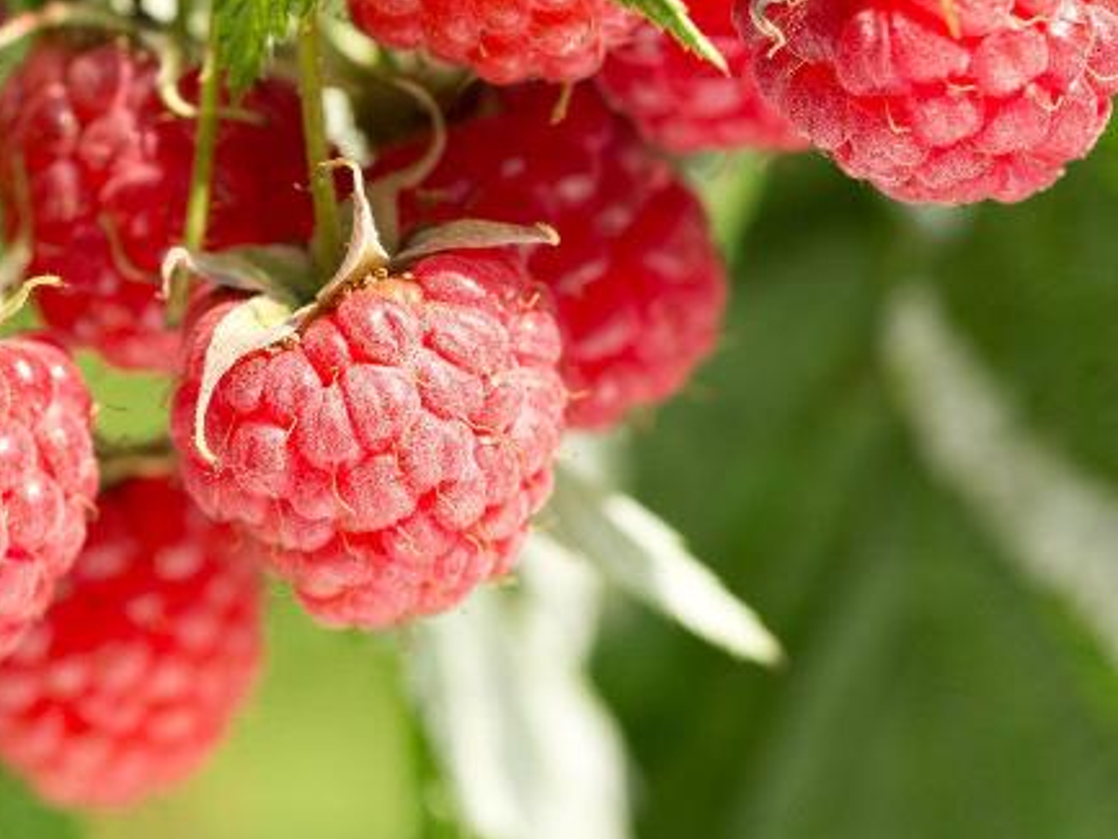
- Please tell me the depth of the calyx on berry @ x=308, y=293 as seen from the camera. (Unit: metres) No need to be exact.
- It's 0.22 m away.
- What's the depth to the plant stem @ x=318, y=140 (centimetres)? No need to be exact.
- Its depth is about 21 cm.
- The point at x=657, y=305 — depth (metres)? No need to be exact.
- The depth is 0.24 m.
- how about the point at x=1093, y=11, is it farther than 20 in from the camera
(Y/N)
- N
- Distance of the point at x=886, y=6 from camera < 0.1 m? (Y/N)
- N
